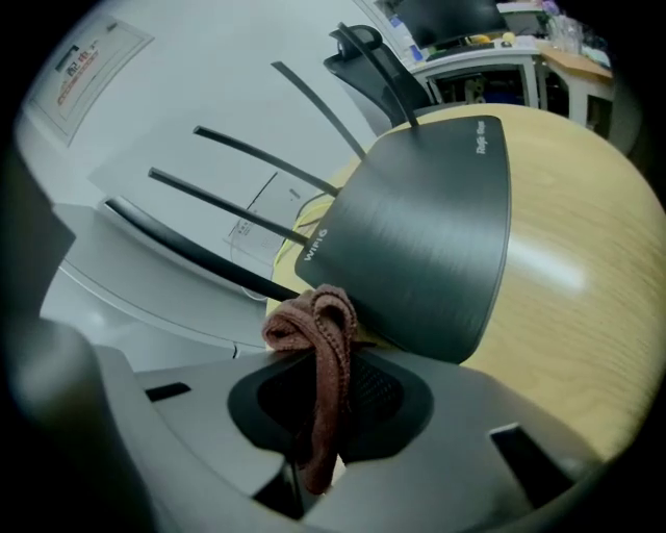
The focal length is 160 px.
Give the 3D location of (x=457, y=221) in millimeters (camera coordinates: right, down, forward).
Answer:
(75, -26, 79)

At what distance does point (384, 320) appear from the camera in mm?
85

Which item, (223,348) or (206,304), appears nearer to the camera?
(223,348)

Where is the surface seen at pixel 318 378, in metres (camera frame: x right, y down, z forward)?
(-0.010, 0.073, 0.085)

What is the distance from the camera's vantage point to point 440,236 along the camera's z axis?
0.272 ft

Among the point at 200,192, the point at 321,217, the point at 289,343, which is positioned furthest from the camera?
the point at 321,217

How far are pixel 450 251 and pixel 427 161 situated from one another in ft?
0.313

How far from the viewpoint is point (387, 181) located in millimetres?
137

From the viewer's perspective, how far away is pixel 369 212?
13.2 centimetres

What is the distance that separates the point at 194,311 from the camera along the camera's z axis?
346 mm

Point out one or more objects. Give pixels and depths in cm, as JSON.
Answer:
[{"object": "bunched reddish-brown cloth", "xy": [318, 338], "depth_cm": 8.7}]

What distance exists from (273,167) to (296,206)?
165 millimetres

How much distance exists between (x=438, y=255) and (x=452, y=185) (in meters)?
0.058

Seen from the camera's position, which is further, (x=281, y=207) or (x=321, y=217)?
(x=281, y=207)

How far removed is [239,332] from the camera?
0.413m

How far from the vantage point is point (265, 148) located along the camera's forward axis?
439 mm

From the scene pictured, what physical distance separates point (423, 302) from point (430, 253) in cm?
2.9

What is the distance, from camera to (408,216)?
10.5 centimetres
